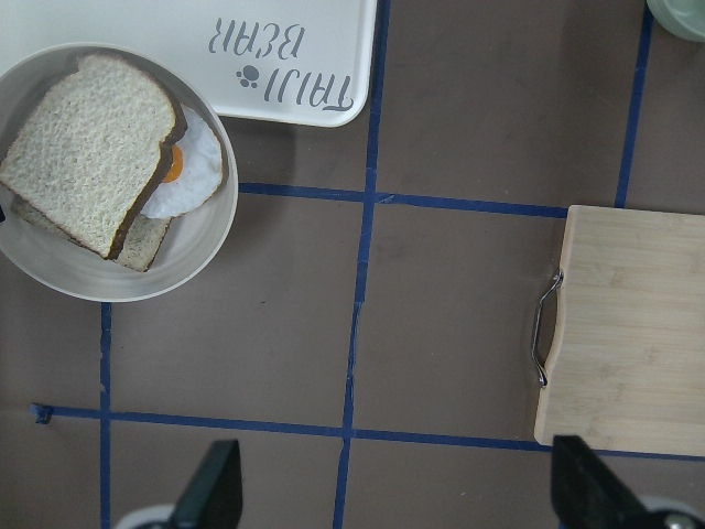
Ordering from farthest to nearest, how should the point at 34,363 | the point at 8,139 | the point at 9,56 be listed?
the point at 34,363 > the point at 9,56 > the point at 8,139

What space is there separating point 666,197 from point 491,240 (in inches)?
6.61

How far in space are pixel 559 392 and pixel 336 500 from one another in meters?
0.249

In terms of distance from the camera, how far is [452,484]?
1.724 ft

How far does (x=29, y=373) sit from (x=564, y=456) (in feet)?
1.722

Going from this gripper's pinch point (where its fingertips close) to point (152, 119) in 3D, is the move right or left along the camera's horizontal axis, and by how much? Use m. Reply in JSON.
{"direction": "left", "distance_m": 0.160}

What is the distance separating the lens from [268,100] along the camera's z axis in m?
0.460

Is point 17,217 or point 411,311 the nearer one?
point 17,217

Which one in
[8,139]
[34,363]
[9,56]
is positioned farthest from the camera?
[34,363]

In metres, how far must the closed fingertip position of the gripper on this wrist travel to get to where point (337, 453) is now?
0.384

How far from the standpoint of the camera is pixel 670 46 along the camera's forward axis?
45.7 centimetres

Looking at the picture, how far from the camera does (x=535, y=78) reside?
46.1 cm

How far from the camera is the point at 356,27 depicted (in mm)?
451

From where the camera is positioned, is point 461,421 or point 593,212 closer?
point 593,212

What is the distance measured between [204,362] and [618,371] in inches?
15.75

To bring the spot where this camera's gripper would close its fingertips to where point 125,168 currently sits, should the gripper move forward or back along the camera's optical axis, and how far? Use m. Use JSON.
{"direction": "forward", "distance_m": 0.220}

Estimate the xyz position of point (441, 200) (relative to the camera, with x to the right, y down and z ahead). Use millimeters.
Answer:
(81, -60, 478)

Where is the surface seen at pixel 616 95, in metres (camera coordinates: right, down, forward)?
(0.237, -0.154, 0.463)

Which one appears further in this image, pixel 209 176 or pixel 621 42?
pixel 621 42

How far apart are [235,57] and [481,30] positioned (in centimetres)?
22.0

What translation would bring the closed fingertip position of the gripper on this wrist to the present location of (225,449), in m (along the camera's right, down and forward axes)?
(-0.047, -0.007, -0.020)

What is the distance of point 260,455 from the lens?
20.43 inches

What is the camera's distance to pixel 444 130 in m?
0.468

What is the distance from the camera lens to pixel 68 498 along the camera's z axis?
525 mm

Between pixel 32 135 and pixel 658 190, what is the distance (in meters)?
0.531

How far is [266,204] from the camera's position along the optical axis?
0.477 meters

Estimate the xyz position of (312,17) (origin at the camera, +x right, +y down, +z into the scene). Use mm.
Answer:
(-37, -217, 449)
